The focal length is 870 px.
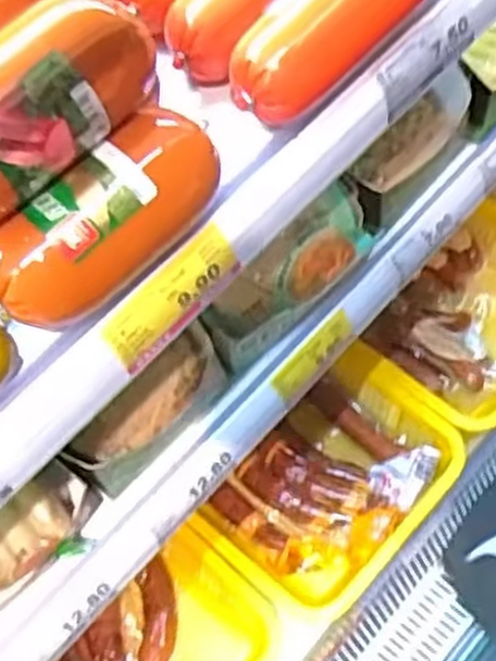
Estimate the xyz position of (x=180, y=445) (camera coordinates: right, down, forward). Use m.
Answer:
(-0.054, 0.093, 0.704)

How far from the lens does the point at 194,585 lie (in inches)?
38.26

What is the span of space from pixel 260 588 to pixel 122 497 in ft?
0.925

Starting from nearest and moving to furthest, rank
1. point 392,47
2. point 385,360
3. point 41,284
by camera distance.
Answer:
point 41,284, point 392,47, point 385,360

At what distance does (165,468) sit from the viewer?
0.698 meters

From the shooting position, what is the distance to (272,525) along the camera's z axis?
1.002m

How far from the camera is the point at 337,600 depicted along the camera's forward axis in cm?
88.9

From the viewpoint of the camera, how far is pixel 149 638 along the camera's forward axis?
950 millimetres

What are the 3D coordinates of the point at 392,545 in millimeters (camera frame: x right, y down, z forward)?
(156, 232, 923)

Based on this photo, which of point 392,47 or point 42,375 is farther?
point 392,47

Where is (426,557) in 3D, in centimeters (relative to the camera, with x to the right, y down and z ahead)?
(22.1, 28.0, 105.2)

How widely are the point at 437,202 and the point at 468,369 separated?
11.75 inches

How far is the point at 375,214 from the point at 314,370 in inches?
5.61

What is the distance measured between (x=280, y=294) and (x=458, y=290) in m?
0.498

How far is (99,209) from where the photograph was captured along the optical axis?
0.419 meters

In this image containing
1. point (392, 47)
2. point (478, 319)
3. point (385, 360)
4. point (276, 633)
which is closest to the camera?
point (392, 47)

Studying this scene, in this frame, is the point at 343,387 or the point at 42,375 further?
the point at 343,387

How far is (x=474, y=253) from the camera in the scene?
1131mm

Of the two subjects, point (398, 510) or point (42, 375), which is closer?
point (42, 375)

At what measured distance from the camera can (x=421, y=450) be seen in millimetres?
971

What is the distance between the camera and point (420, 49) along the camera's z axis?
21.42 inches

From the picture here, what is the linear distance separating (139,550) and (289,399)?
17.6 centimetres

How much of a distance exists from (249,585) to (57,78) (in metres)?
0.651
